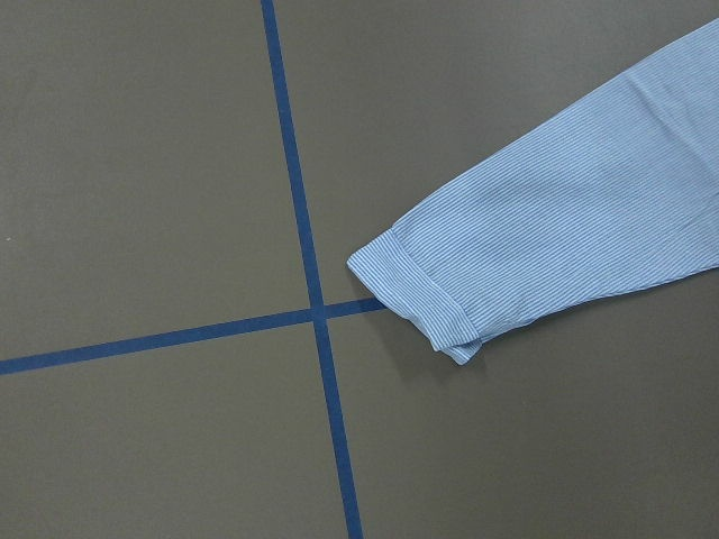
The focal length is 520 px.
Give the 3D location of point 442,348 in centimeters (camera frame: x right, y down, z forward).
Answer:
(5.7, 5.3, 36.4)

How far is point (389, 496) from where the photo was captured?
367mm

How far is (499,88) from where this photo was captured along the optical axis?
0.428 metres

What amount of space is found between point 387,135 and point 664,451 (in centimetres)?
31.6

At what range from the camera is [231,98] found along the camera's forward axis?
16.31 inches

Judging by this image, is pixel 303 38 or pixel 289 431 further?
pixel 303 38

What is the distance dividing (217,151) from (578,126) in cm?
28.9

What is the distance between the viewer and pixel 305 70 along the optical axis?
1.385ft

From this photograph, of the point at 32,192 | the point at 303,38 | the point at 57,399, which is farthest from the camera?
the point at 303,38

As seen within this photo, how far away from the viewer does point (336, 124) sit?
0.415 meters

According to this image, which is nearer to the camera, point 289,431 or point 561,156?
point 289,431

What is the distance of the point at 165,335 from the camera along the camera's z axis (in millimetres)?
379

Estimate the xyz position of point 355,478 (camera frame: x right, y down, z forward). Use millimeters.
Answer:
(-3, 145, 368)

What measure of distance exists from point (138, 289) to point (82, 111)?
0.149 m

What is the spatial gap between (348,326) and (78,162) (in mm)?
242

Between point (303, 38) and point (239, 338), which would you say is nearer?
point (239, 338)

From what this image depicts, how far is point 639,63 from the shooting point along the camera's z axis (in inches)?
17.23

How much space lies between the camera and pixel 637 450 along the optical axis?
15.02 inches

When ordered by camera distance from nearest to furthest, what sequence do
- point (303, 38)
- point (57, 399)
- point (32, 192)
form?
1. point (57, 399)
2. point (32, 192)
3. point (303, 38)

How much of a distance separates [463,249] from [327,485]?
0.199 metres

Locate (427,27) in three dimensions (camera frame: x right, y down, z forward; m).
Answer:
(0.056, -0.204, 0.435)

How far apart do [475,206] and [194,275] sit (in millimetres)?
220

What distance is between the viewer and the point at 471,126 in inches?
16.57
